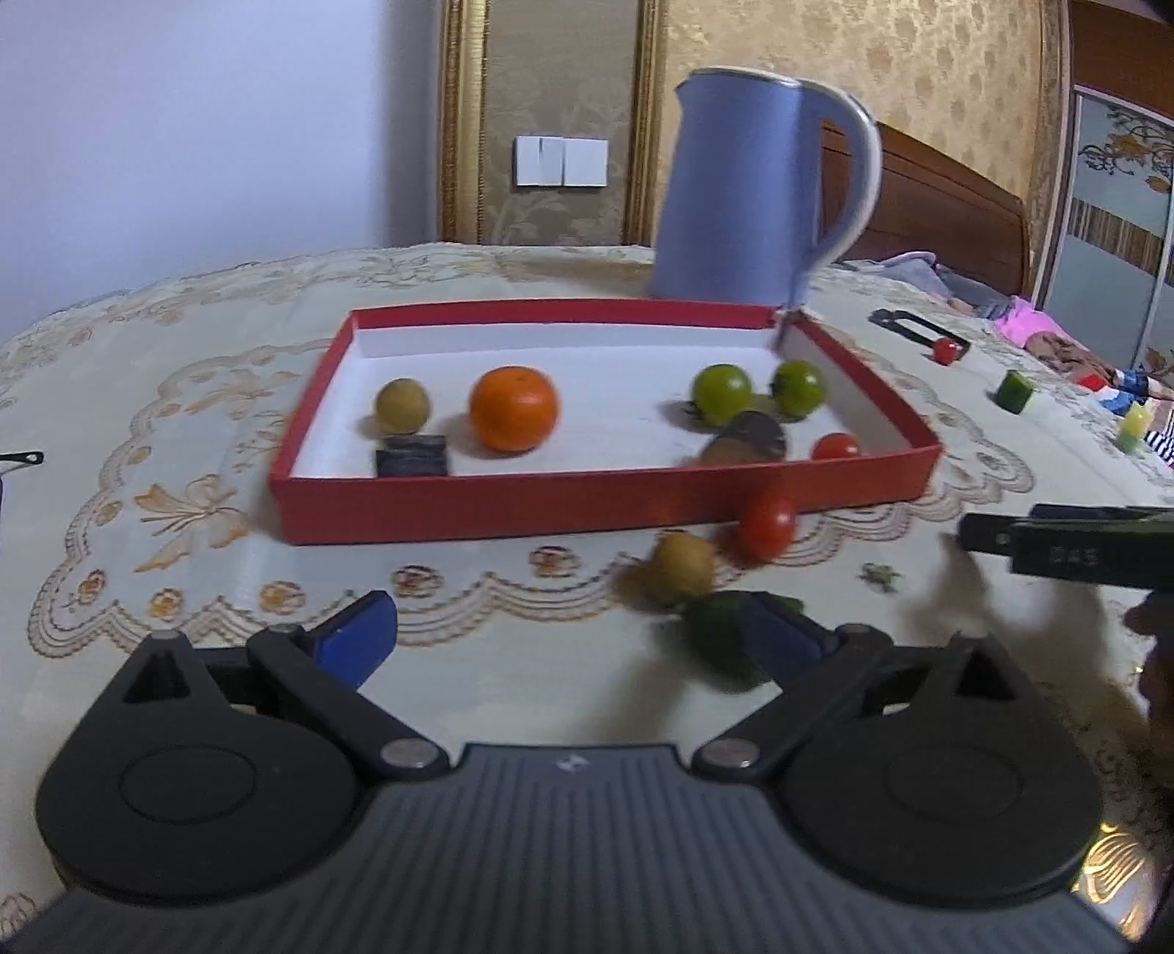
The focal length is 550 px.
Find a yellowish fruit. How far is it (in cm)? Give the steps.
Location: (401, 402)
Endpoints: (374, 406), (431, 406)
Size in the image = 431 - 374 = 57 px
Physical size ~ 2.8 cm
Distance = focal length * physical size / size in the image = 550 * 2.8 / 57 = 27.0 cm
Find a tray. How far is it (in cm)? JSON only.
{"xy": [621, 362], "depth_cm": 34.4}
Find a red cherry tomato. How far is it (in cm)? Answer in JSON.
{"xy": [768, 521], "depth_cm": 20.0}
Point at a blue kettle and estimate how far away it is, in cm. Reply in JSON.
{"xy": [739, 216], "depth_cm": 39.9}
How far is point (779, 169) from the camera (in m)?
0.376
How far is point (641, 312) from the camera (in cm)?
35.9
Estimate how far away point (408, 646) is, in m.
0.165
